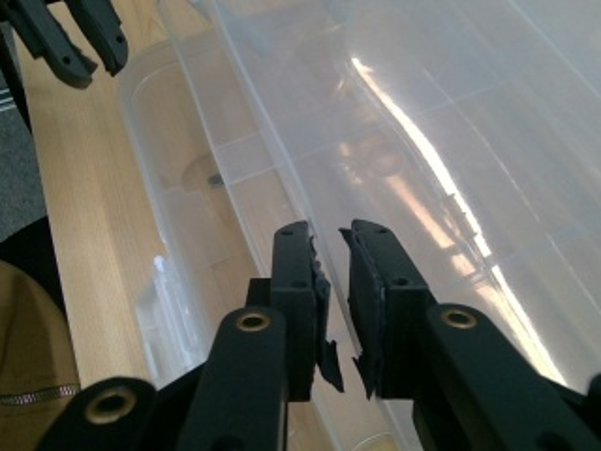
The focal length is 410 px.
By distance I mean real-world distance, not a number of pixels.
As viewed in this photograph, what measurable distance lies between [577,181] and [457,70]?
102 mm

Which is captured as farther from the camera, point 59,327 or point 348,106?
point 59,327

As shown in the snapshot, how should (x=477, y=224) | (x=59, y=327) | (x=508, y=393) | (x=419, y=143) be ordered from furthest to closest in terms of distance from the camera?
1. (x=59, y=327)
2. (x=419, y=143)
3. (x=477, y=224)
4. (x=508, y=393)

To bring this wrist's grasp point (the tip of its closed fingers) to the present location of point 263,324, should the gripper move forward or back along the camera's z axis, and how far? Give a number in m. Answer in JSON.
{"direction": "back", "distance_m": 0.044}

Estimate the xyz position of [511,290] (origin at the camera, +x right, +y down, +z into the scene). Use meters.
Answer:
(0.114, 0.035, 0.221)

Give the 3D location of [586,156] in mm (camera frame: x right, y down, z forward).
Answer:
(167, -40, 238)

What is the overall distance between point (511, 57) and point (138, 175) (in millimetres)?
283

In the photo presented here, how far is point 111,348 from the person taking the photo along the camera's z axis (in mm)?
263

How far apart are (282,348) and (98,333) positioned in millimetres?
249

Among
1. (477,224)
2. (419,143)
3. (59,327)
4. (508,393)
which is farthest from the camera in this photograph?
(59,327)

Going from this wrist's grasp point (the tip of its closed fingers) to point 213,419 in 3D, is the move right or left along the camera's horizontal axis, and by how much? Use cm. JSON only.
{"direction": "left", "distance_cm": 1.8}

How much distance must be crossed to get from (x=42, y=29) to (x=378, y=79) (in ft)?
0.645

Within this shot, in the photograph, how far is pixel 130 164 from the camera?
32.8 cm

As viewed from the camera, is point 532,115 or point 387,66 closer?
point 532,115

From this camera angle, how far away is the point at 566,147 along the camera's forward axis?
0.242m

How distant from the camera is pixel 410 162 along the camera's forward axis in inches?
10.04

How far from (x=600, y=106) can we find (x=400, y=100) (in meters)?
0.118

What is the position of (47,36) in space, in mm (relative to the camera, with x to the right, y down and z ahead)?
(-105, -79, 167)

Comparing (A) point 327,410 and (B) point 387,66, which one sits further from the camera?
(B) point 387,66

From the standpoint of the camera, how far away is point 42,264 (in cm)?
35.4

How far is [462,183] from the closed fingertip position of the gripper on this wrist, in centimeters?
16.2

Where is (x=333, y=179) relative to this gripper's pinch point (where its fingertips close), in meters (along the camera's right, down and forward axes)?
(0.013, -0.036, 0.151)

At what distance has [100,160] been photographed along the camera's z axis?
330mm

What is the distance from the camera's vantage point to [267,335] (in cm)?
6.5

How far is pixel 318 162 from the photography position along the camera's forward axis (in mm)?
268

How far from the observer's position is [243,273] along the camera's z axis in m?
0.288

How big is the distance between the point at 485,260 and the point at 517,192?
4.6cm
